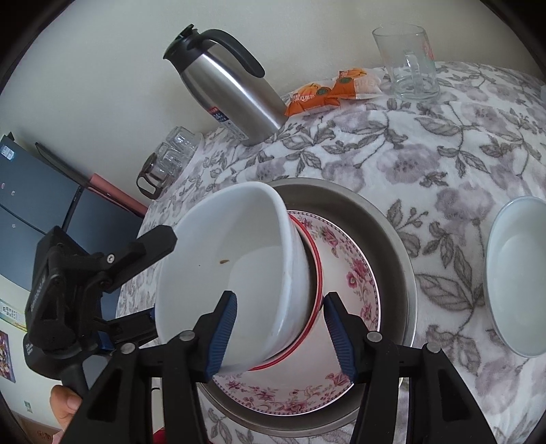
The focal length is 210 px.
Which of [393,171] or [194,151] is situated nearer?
[393,171]

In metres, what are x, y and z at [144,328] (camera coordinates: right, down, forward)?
(-0.120, 0.079, 0.150)

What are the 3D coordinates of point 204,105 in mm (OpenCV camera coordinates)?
(-138, -256, 321)

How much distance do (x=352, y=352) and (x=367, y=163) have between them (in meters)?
0.225

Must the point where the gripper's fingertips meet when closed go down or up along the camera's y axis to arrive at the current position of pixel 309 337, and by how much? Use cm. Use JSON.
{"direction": "down", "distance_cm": 4.7}

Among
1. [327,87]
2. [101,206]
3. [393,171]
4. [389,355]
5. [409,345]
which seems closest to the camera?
[389,355]

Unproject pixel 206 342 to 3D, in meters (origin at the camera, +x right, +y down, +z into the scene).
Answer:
(-0.028, 0.041, 0.075)

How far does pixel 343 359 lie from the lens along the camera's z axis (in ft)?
0.250

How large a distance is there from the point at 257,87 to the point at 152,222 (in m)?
0.518

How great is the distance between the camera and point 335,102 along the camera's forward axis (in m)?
0.279

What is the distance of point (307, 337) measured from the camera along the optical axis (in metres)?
0.168

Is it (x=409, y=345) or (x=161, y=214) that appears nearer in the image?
(x=409, y=345)

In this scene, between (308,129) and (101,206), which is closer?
(308,129)

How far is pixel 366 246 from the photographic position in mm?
144

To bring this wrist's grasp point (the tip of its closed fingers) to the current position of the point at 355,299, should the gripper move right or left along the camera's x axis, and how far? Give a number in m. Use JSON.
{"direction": "right", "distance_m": 0.061}

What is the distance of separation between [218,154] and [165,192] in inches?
9.38

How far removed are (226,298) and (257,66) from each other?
0.328m

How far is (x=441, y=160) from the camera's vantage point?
16.9 cm

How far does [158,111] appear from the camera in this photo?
0.556 metres

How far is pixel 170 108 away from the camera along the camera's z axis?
54.1cm

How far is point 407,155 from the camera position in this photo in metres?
0.198

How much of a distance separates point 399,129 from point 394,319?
0.770ft

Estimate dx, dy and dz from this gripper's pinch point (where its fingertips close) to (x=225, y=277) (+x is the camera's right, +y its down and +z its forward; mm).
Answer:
(-44, -6, 41)

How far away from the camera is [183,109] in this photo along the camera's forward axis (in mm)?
548

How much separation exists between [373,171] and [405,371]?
0.216m

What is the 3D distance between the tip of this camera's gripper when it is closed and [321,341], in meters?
0.068

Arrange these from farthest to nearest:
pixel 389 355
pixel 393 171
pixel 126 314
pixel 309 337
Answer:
pixel 126 314, pixel 393 171, pixel 309 337, pixel 389 355
